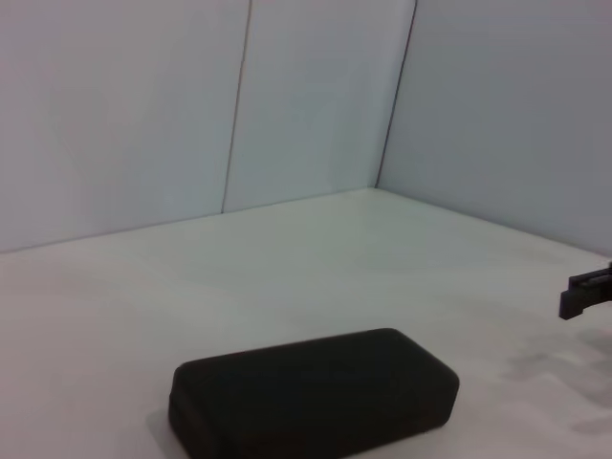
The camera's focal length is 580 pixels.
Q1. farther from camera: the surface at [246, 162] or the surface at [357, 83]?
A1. the surface at [357, 83]

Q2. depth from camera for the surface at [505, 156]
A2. 883 mm

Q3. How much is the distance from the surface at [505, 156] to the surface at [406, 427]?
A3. 648 mm

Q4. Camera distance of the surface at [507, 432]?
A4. 361 mm

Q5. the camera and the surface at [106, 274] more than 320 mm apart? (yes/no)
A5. yes

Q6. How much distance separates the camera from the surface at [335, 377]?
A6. 329 mm

